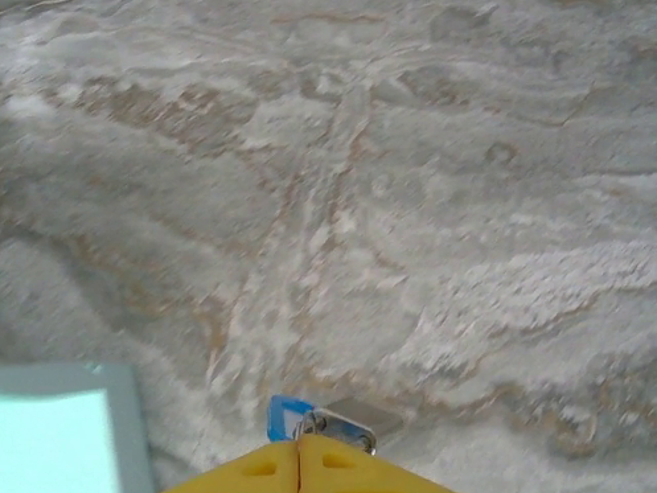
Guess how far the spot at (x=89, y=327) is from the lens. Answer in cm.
Maybe 29.5 cm.
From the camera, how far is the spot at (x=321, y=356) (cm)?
About 27.0 cm from the camera.
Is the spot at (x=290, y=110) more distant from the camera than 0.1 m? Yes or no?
yes
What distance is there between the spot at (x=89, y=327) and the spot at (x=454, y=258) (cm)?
Straight line: 21.2 cm.
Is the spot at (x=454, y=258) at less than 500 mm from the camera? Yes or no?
yes
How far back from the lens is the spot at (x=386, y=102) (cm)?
The depth is 29.1 cm.
